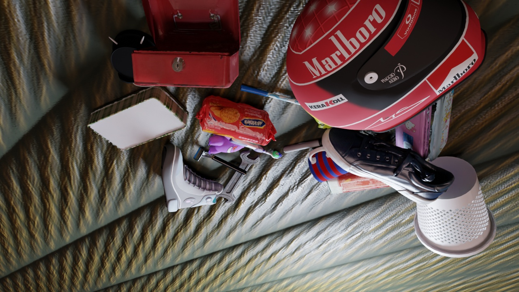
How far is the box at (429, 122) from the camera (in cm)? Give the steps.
Endpoints: (395, 143), (452, 105)
Actual size ≈ 14.5 cm
Size in pixels = √((452 - 395)² + (143 - 105)²) = 69 px
Focal length ≈ 370 px
Distance from the camera = focal length · actual size / size in pixels = 370 · 14.5 / 69 = 77.8 cm
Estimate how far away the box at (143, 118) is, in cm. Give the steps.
Endpoints: (100, 135), (179, 102)
Actual size ≈ 19.0 cm
Size in pixels = √((179 - 100)² + (135 - 102)²) = 86 px
Distance from the camera = focal length · actual size / size in pixels = 370 · 19.0 / 86 = 81.7 cm
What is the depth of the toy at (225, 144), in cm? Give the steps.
Endpoints: (209, 146), (244, 146)
Actual size ≈ 8.1 cm
Size in pixels = 244 - 209 = 35 px
Distance from the camera = focal length · actual size / size in pixels = 370 · 8.1 / 35 = 85.6 cm
